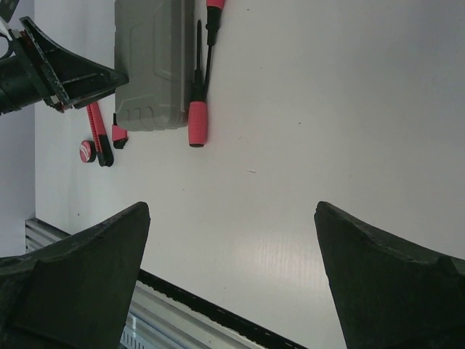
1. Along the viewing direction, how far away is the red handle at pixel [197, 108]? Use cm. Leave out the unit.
34.8
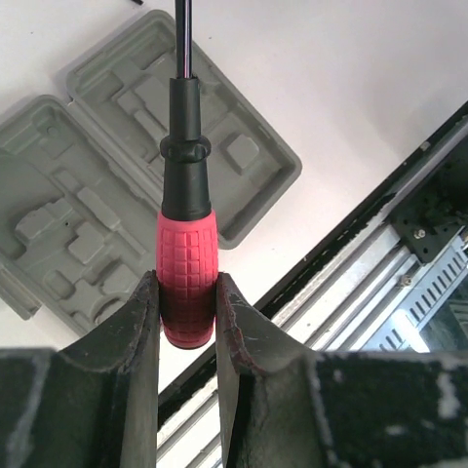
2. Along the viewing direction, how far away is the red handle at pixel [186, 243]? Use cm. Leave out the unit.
12.2
